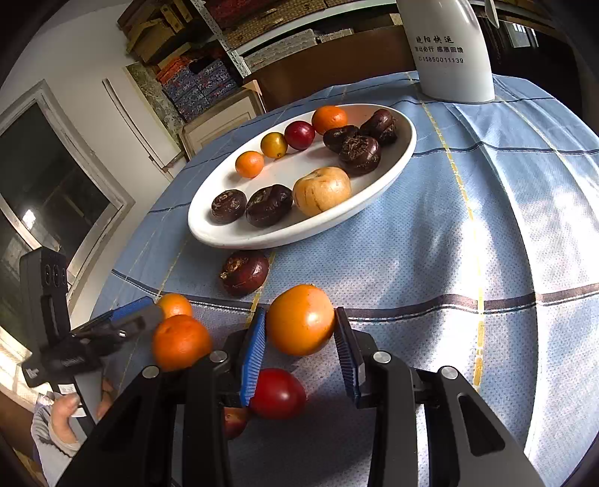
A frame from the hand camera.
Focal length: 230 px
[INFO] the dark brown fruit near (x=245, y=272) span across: 3.9 cm
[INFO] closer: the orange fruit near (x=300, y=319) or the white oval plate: The orange fruit
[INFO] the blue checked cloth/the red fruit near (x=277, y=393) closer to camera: The red fruit
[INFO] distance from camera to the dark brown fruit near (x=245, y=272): 16.3 cm
